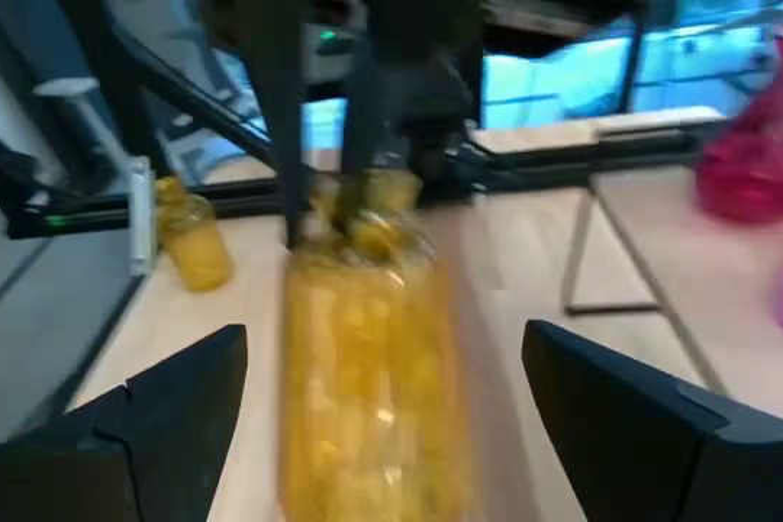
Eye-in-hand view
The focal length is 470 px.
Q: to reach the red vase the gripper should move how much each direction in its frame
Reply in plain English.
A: Shift 21.5 centimetres right, 1.3 centimetres up and 16.6 centimetres forward.
